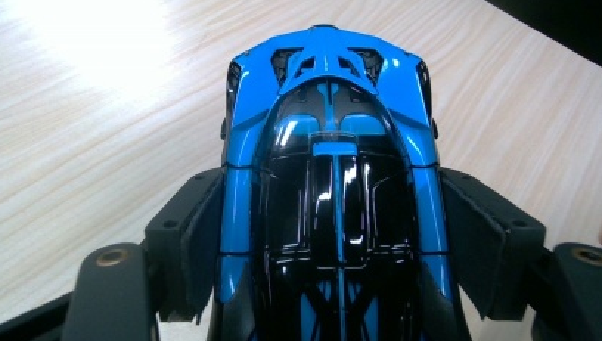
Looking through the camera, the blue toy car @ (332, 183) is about 8 cm away.
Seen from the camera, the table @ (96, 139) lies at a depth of 21 cm.
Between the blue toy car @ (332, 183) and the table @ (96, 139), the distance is 19 cm.
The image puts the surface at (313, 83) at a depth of 9 cm.
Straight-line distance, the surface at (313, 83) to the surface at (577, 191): 27 cm.
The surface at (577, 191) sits 25 cm from the camera.
